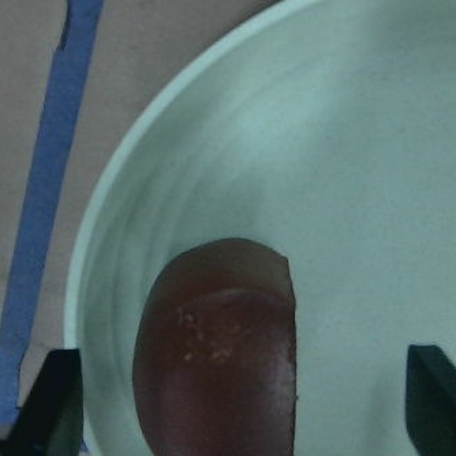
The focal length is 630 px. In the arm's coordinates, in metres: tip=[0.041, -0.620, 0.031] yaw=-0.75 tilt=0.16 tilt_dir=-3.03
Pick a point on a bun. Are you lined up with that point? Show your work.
Bun: at (216, 354)
Going straight down, the gripper lands at: (240, 370)
Offset right in the image ~ -0.006 m
Offset up in the image ~ 0.012 m
Image right, in the arm's axes = (cos(yaw), sin(yaw)) = (cos(-0.75), sin(-0.75)) = (0.732, -0.682)
Image up, in the arm's axes = (-sin(yaw), cos(yaw)) = (0.682, 0.732)
Move = offset right * image right + offset up * image up = -0.006 * (0.732, -0.682) + 0.012 * (0.682, 0.732) = (0.004, 0.013) m
New position = tip + move = (0.041, -0.620) + (0.004, 0.013) = (0.045, -0.607) m
Length of the move = sqrt(0.004**2 + 0.013**2) = 0.014 m
Lined up (within 0.02 m)? 0.014 < 0.02, so yes
